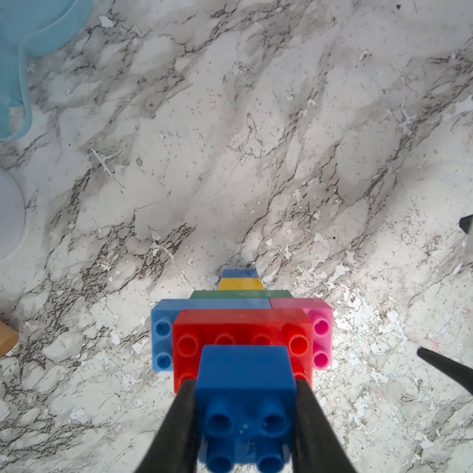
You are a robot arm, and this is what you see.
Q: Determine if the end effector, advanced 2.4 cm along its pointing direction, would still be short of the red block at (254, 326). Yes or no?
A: no
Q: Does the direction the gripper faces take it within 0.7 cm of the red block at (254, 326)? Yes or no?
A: no
